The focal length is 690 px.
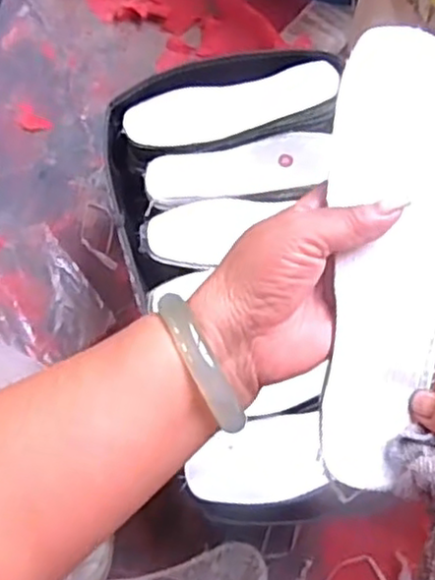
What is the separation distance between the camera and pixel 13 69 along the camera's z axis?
98.1 cm

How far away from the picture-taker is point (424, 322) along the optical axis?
33.9 cm

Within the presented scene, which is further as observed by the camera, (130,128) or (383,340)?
(130,128)

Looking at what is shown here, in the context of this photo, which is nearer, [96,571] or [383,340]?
[383,340]

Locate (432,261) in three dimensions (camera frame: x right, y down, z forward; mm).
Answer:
(107, -14, 338)

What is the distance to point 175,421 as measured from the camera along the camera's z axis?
31.4 cm

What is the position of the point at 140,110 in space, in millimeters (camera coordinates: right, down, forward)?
(-83, -196, 763)

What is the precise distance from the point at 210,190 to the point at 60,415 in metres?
0.453

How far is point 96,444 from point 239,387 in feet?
0.240

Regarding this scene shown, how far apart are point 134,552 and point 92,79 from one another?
630 millimetres

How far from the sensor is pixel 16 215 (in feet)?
2.978

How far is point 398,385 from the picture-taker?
0.342 metres

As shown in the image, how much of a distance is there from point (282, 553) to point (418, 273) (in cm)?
52.4

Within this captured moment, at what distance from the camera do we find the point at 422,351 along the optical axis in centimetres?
33.9

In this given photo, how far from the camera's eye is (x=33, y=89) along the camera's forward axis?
971 mm

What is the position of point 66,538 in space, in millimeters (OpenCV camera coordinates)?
(-65, 108, 303)

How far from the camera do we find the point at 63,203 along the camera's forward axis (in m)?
0.908

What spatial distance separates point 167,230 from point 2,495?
441 millimetres

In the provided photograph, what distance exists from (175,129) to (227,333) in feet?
1.590

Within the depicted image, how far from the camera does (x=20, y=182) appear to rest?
0.925 m
